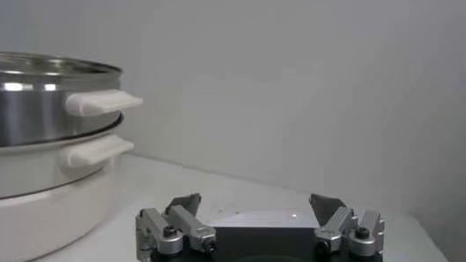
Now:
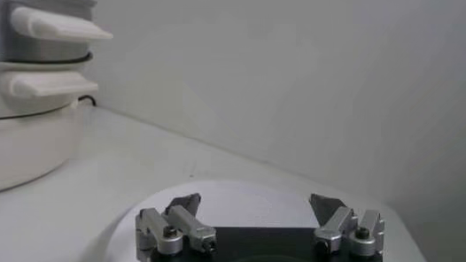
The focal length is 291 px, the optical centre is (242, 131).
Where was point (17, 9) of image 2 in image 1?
[69, 97]
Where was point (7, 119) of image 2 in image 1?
[64, 185]
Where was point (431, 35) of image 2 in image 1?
[423, 54]
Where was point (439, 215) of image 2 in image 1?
[461, 219]
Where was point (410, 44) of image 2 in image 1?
[405, 64]
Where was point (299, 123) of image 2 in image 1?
[313, 147]
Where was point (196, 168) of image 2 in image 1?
[223, 202]
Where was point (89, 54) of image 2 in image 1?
[120, 115]
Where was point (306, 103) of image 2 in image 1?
[316, 128]
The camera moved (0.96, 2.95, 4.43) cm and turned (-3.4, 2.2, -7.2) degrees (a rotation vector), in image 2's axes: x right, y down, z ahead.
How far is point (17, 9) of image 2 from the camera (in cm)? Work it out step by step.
Same point in image 1: (69, 97)
Lens distortion: small
With the camera's turn undone = (69, 97) rotated by (3.4, -2.2, 7.2) degrees = (58, 55)
Disparity in y = 55 - 9 = 46 px
Pixels from centre = 55 - 131 = -76 px
Depth = (focal length * move down - pixels from centre * move ahead) / disparity = (291 * 2.95 - (-76) * 4.43) / 46 = (858.45 - (-336.68)) / 46 = 1195.13 / 46 = 26.0 cm
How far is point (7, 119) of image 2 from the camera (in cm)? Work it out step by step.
Same point in image 1: (64, 185)
Lens distortion: small
With the camera's turn undone = (64, 185) rotated by (3.4, -2.2, 7.2) degrees = (45, 145)
Disparity in x = 45 - 7 = 38 px
Pixels from centre = 45 - 242 = -197 px
Depth = (focal length * move right - pixels from centre * move ahead) / disparity = (291 * 0.96 - (-197) * 4.43) / 38 = (279.36 - (-872.71)) / 38 = 1152.07 / 38 = 30.3 cm
